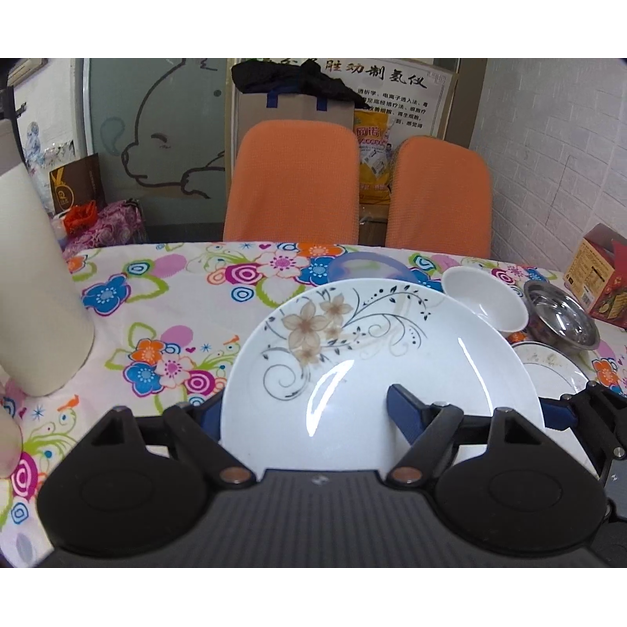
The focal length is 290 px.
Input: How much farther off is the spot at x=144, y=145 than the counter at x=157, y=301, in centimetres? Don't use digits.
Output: Seventy centimetres
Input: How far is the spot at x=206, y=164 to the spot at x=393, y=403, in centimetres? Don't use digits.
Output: One hundred thirty-eight centimetres
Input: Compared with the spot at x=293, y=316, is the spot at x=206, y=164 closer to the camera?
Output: No
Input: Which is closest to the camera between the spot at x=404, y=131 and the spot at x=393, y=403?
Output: The spot at x=393, y=403
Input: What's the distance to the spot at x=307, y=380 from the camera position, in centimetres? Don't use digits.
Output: Fifteen centimetres
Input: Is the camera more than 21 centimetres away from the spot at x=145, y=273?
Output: Yes
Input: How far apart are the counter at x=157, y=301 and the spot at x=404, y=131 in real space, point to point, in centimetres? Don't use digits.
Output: One hundred twenty-two centimetres
